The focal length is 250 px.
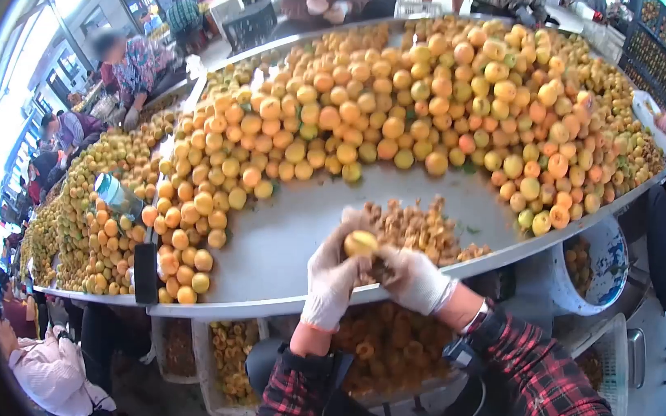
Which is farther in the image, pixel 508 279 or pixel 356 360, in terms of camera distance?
pixel 508 279

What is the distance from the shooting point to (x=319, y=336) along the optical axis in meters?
0.310

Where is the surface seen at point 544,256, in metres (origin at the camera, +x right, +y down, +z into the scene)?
(0.563, 0.139, 0.486)

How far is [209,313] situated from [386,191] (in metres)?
0.472

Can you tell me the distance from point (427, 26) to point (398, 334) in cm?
115.1

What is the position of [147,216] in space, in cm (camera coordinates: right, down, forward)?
(-51.9, 2.9, 55.9)

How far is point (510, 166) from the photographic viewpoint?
0.440m

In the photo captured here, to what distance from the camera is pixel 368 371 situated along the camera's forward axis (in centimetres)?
51.3

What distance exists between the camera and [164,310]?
467 millimetres

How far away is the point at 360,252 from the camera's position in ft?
1.054

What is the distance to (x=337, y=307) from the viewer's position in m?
0.313

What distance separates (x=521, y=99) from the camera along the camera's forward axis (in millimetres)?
418

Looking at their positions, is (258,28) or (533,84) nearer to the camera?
(533,84)

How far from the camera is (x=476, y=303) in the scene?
0.280m

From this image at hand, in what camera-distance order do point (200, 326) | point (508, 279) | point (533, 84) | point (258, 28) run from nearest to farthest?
point (533, 84)
point (508, 279)
point (200, 326)
point (258, 28)

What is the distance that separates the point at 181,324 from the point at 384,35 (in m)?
1.465

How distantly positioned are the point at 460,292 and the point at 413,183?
12.24 inches

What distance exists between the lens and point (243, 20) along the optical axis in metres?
1.424

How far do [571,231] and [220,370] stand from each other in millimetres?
1182

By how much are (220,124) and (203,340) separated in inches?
31.11

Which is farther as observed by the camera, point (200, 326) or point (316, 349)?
point (200, 326)

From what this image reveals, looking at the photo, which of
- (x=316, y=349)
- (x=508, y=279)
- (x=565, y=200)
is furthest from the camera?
(x=508, y=279)

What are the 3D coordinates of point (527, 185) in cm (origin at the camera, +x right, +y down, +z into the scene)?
(41.1, -4.4, 41.5)
